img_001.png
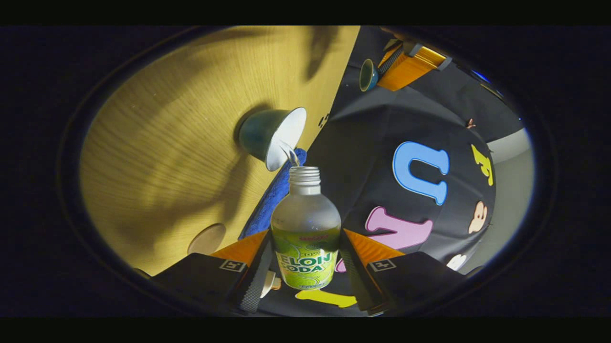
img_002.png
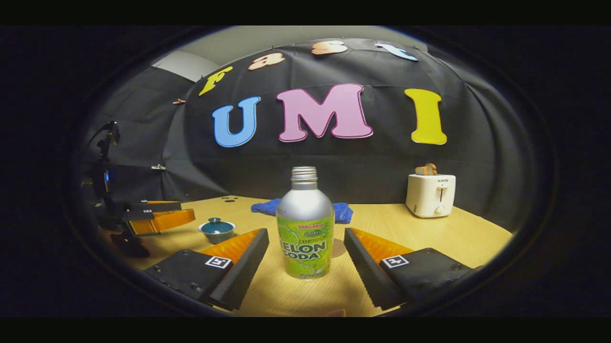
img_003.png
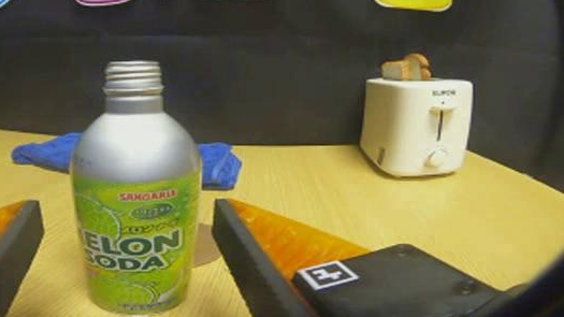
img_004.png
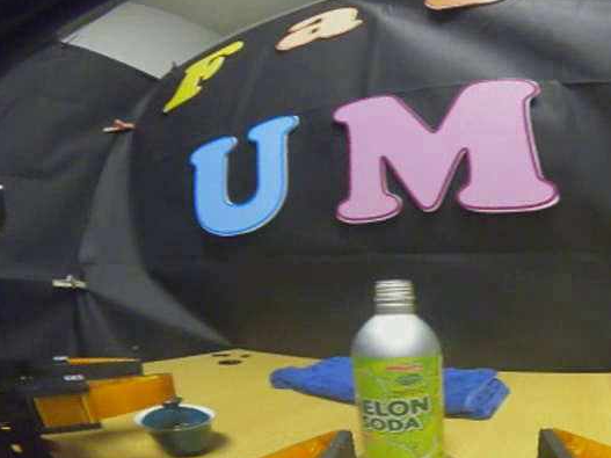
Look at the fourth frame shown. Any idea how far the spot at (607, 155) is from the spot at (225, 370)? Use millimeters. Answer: ~872 mm
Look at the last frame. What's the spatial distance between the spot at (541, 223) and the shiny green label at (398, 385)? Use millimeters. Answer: ~427 mm
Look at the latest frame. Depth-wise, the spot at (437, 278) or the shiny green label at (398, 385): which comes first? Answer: the shiny green label at (398, 385)
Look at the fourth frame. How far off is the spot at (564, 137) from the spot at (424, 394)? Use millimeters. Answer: ~522 mm
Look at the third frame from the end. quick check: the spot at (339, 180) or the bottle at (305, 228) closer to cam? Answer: the bottle at (305, 228)
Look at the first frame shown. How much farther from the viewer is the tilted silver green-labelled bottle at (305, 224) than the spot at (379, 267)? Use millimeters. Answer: ~44 mm
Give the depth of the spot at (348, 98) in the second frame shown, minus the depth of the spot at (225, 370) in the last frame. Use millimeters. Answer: -204 mm
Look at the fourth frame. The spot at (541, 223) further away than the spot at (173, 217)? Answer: no
